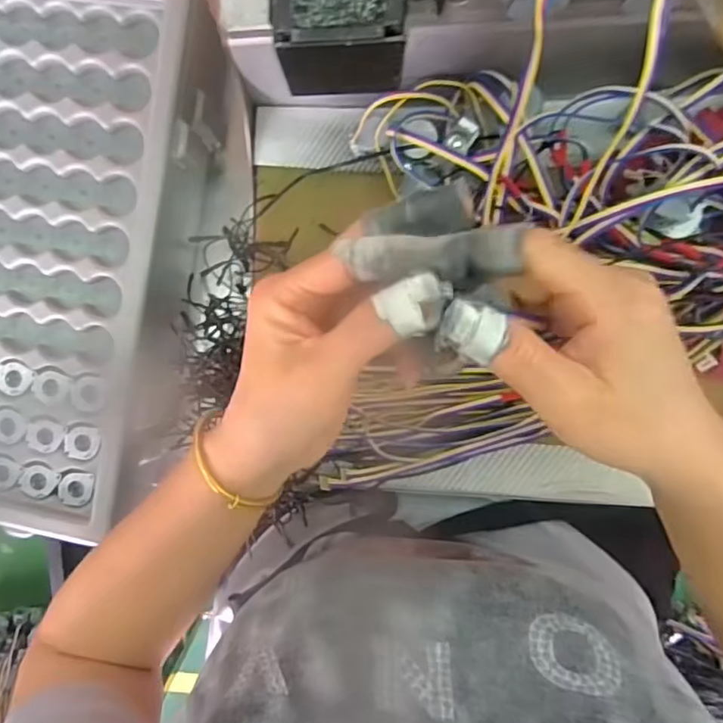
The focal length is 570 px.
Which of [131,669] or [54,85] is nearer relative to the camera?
[131,669]

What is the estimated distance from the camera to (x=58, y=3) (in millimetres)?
374

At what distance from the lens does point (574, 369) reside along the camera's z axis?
0.221 meters

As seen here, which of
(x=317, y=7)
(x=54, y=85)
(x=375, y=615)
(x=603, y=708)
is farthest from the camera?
(x=54, y=85)

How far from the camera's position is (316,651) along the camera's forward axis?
23.2cm

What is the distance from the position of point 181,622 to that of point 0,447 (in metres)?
0.209

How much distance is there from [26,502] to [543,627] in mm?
353

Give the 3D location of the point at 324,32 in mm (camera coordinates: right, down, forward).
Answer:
(-17, -132, 234)

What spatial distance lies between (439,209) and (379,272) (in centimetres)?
3.8

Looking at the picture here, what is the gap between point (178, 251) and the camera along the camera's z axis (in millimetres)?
429

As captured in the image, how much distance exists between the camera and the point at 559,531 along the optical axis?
0.452 meters

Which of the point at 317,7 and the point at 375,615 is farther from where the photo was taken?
the point at 317,7

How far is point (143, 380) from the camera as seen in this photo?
1.292 ft

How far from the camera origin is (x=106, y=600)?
283 mm

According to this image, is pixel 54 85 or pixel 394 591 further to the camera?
pixel 54 85

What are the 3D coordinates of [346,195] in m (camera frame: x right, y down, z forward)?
(-0.015, -0.122, 0.430)

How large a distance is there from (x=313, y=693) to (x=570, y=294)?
7.03 inches

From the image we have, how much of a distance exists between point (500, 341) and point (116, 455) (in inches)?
11.38

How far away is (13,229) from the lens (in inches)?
15.33

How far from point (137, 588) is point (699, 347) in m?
0.362

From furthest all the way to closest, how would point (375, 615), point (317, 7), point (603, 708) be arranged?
point (317, 7)
point (375, 615)
point (603, 708)

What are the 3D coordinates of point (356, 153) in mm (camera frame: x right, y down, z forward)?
(-6, -140, 395)

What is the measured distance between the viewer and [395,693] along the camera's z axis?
22.2 cm
